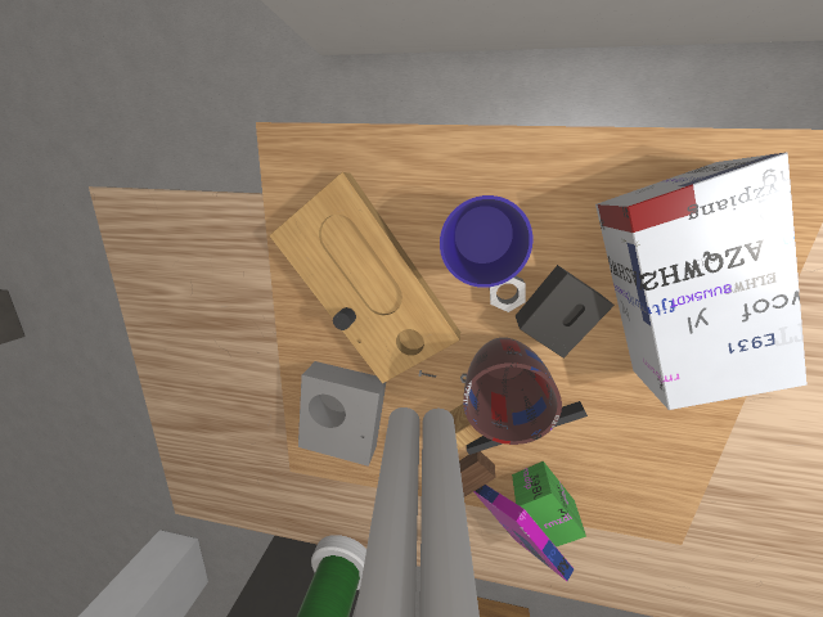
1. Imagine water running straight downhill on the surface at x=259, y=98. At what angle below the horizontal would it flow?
~0 degrees
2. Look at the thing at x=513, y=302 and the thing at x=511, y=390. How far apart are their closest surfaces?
~2.6 cm
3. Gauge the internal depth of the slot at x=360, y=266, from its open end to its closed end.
~0.5 cm
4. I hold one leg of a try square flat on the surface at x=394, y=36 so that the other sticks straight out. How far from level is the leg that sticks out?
~0 degrees
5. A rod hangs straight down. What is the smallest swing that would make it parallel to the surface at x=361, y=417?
~90 degrees
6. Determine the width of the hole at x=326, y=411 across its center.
~4.5 cm
